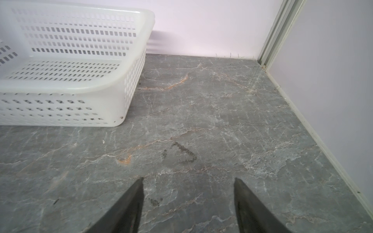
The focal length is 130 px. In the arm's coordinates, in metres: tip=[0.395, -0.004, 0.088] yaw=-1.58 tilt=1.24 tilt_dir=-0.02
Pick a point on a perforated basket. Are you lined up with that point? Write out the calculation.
Perforated basket: pixel (80, 85)
Going straight down, the gripper lands at: (184, 209)
Gap right in the picture ≈ -0.098 m
Gap up in the picture ≈ 0.069 m
Picture right, in the arm's axes = (cos(yaw), sin(yaw)) = (cos(-1.58), sin(-1.58)) = (-0.009, -1.000)
Picture up, in the arm's axes = (-sin(yaw), cos(yaw)) = (1.000, -0.009)
Move = gap right × picture right + gap up × picture up = -0.098 × (-0.009, -1.000) + 0.069 × (1.000, -0.009) = (0.070, 0.097) m
Goal = tip + move = (0.395, -0.004) + (0.070, 0.097) = (0.465, 0.093) m
Distance to move = √(0.070² + 0.097²) = 0.120 m
Lined up (within 0.02 m)? 0.120 ≥ 0.02, so no
